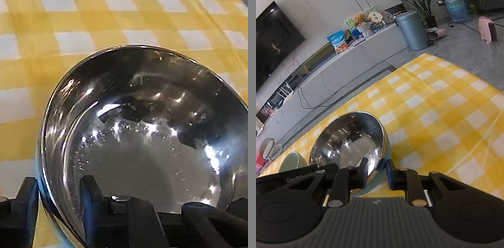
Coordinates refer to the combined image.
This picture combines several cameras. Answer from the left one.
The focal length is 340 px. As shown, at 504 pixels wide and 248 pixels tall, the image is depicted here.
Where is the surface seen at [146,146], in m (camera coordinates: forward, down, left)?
(0.199, 0.013, -0.013)

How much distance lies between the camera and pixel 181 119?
0.21 m

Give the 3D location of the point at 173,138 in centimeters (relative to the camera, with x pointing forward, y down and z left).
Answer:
(20.6, 0.9, -3.0)

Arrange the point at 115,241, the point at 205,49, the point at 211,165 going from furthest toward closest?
1. the point at 205,49
2. the point at 211,165
3. the point at 115,241

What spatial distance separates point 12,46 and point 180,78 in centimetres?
13.9

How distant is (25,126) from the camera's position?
0.23 metres

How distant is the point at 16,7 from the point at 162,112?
0.17 meters

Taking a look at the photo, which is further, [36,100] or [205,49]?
[205,49]

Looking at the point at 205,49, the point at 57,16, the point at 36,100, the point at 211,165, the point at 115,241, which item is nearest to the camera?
the point at 115,241

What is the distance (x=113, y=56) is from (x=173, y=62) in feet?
0.13

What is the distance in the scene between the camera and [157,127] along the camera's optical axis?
20.5 cm

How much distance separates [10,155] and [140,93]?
91 mm

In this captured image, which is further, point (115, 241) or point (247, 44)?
point (247, 44)

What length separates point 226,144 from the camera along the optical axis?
0.664 feet

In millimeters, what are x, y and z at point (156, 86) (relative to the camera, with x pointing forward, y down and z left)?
(202, -22, -19)

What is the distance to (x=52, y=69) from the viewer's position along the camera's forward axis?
0.26 meters

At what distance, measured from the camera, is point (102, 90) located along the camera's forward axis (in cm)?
18.8

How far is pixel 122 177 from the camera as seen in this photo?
18.6cm

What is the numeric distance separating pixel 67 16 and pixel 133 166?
0.567 feet

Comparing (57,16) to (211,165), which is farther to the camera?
(57,16)

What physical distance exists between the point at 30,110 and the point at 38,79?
0.099 feet

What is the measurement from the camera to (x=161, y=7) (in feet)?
1.17

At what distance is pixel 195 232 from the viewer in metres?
0.09
